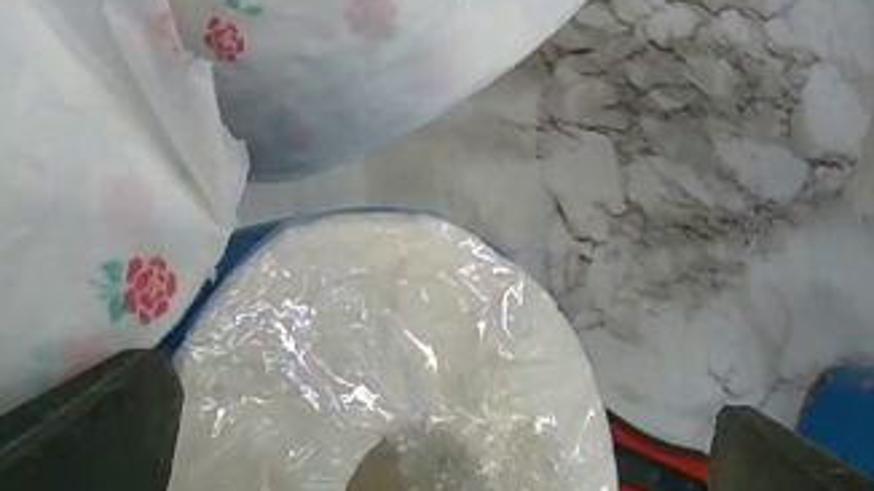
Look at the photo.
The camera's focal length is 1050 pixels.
Tell me whether the red-and-black utility knife at (x=660, y=476) sits left of the fingers. Yes or no?
=> No
how far ahead along the gripper direction is the red-and-black utility knife at (x=660, y=476)
A rough figure will do. Say it as you would aloud.
=> Eleven centimetres
